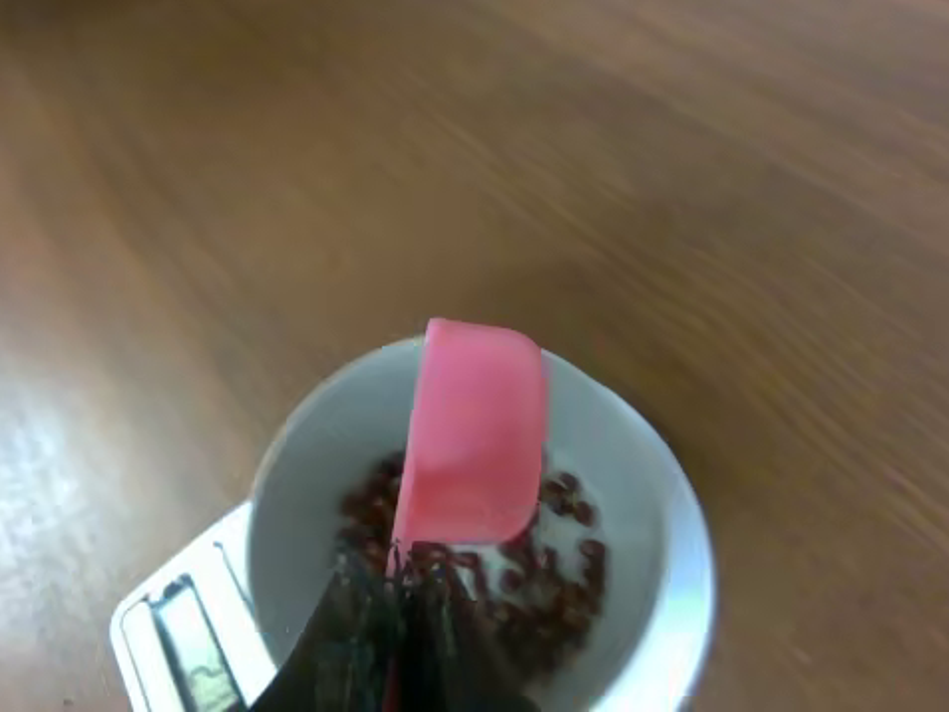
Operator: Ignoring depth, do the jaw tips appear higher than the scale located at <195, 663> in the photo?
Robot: Yes.
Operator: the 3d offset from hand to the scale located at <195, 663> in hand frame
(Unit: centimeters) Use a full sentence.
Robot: The move that takes the tool tip to the scale located at <195, 663>, in its own frame, is 8.3 cm to the left, 14.2 cm down and 10.4 cm forward.
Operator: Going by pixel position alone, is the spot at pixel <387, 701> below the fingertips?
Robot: Yes.
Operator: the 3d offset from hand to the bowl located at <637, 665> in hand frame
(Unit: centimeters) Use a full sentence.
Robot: The move that takes the tool tip to the bowl, in its own frame, is 5.4 cm to the right, 5.9 cm down and 3.6 cm forward.
